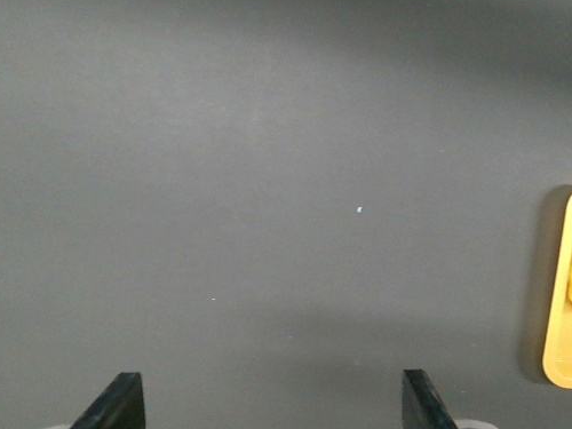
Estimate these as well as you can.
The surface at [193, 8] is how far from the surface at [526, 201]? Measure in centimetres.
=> 48.3 centimetres
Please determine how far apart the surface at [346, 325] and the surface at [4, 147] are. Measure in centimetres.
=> 48.8 centimetres
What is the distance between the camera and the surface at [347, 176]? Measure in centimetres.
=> 56.0 centimetres
